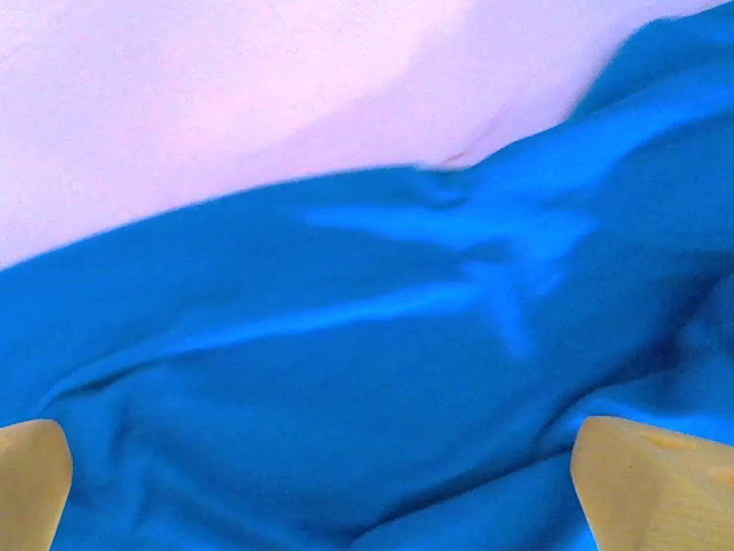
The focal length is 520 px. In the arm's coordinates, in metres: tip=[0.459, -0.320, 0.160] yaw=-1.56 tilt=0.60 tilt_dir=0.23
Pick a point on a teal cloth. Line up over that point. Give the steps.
Teal cloth: at (346, 371)
Where the gripper would land: (365, 375)
Error right in the picture ≈ -0.009 m
Error up in the picture ≈ 0.002 m
Picture right, in the arm's axes = (cos(yaw), sin(yaw)) = (cos(-1.56), sin(-1.56)) = (0.011, -1.000)
Picture up, in the arm's axes = (-sin(yaw), cos(yaw)) = (1.000, 0.011)
Move = error right × picture right + error up × picture up = -0.009 × (0.011, -1.000) + 0.002 × (1.000, 0.011) = (0.002, 0.009) m
New position = tip + move = (0.459, -0.320) + (0.002, 0.009) = (0.461, -0.311) m
Distance to move = √(0.002² + 0.009²) = 0.009 m
Lined up already (within 0.02 m)? 0.009 < 0.02, so yes
